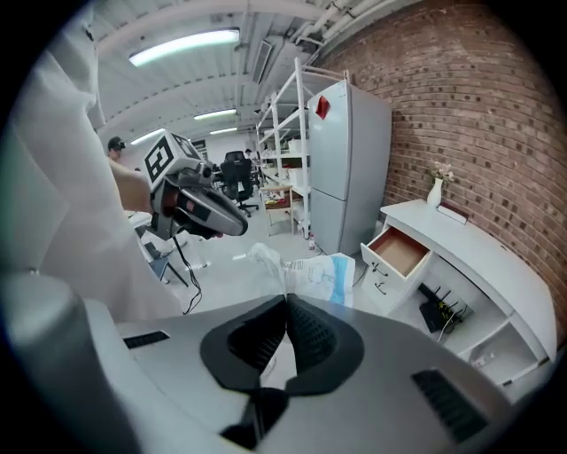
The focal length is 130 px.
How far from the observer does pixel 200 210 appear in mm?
177

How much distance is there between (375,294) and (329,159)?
127.7 cm

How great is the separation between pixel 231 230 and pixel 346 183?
1060 millimetres

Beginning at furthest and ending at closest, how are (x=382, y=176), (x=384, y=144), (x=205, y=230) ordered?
1. (x=382, y=176)
2. (x=384, y=144)
3. (x=205, y=230)

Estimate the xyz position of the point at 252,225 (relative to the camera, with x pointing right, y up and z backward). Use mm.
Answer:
(-598, -7, -2470)

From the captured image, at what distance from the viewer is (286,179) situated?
2498 mm

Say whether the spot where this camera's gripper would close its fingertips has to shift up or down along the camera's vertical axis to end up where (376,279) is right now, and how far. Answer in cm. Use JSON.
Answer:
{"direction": "down", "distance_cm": 39.8}

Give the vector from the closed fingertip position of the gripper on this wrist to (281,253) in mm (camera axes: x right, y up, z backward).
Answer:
(-28, -316, -1639)

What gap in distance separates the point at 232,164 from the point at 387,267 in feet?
8.533

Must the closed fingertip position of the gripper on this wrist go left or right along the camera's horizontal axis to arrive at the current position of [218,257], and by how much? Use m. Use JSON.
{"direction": "left", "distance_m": 0.898}

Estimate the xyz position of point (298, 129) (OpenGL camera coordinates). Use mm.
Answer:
(255, 1712, -2103)

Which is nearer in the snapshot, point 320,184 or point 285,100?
point 320,184

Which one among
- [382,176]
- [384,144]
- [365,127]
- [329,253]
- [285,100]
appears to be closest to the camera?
[365,127]

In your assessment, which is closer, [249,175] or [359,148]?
[359,148]

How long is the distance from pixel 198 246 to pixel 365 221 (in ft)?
7.927

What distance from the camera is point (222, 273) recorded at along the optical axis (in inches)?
57.74

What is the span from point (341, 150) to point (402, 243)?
83.4 centimetres

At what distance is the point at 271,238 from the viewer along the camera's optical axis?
6.708 feet

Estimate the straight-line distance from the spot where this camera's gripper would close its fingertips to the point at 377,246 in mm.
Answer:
965

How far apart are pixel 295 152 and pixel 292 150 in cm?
9.2

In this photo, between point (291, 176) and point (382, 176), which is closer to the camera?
point (382, 176)

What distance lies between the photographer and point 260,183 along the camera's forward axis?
4593mm

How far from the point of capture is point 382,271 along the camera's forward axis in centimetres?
67.4

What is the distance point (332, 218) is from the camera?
1297 mm

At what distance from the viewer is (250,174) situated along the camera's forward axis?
99.84 inches

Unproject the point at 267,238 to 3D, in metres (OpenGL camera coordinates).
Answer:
(-0.246, -0.212, -2.052)

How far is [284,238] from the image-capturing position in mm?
2020
